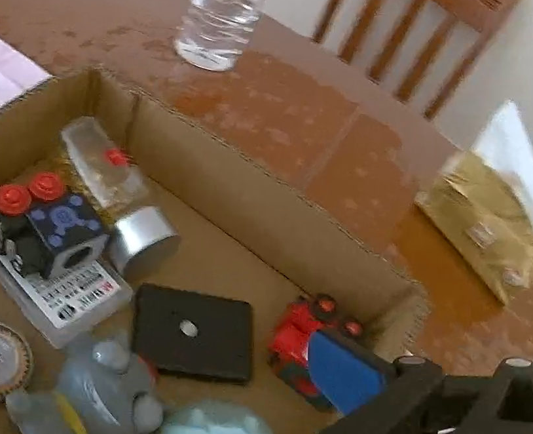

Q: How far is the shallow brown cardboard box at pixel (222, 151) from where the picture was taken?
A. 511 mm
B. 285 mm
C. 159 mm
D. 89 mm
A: B.
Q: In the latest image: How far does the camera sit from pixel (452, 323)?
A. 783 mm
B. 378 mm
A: B.
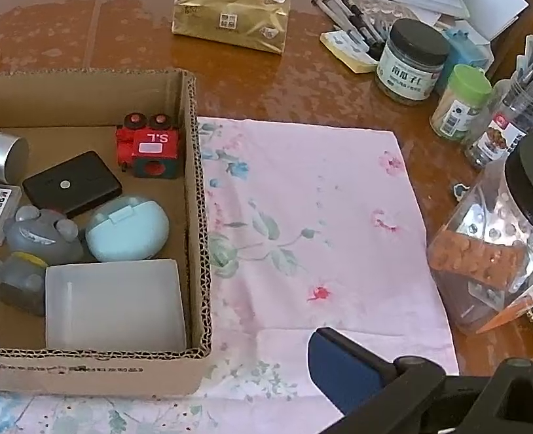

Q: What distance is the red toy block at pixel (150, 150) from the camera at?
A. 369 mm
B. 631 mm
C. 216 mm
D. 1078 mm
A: A.
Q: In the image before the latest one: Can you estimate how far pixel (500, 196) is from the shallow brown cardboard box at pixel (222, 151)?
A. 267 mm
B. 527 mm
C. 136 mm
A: A.
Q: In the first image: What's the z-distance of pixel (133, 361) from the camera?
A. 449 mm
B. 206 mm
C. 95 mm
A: B.
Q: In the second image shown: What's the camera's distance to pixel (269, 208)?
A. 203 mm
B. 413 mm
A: B.
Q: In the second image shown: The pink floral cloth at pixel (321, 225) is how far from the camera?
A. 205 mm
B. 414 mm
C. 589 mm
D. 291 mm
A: B.
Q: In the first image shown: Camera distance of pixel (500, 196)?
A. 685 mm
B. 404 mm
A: B.
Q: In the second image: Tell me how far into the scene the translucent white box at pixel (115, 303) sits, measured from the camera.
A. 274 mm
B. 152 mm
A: A.
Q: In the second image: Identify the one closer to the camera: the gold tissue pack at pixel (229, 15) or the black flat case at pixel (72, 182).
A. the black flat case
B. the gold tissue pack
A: A.
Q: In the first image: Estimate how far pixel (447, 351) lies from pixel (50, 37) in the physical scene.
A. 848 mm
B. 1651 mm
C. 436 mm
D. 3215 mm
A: C.
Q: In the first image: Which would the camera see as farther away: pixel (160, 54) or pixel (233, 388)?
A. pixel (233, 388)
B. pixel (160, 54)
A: B.
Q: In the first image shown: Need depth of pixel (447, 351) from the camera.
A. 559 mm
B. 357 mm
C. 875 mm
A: B.
